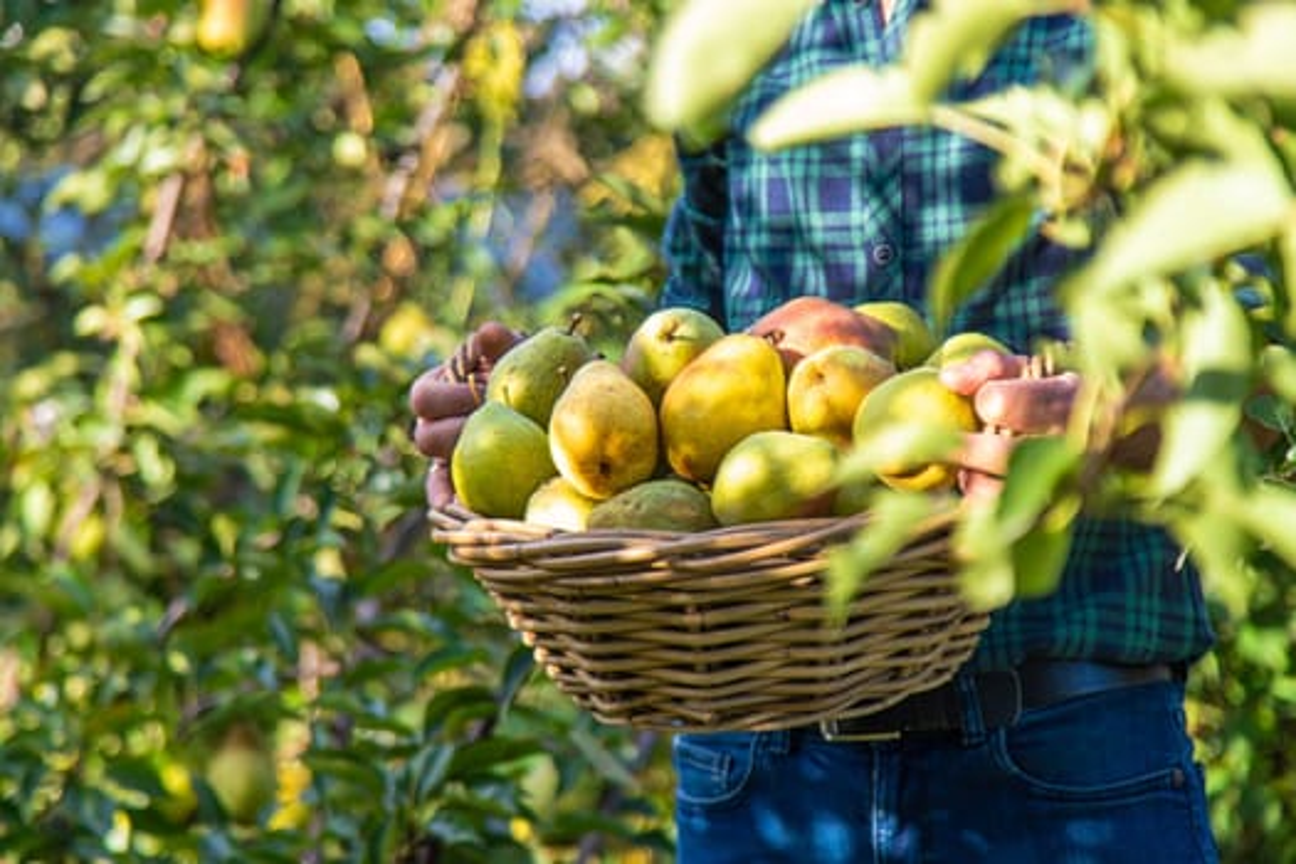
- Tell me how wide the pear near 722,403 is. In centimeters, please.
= 6.1
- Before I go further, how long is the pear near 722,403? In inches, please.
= 3.8
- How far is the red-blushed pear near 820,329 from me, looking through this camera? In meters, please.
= 1.844
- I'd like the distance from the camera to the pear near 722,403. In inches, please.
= 69.3
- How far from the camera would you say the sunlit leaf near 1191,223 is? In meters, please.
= 1.095
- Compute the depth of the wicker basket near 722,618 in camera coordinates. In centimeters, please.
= 166.8
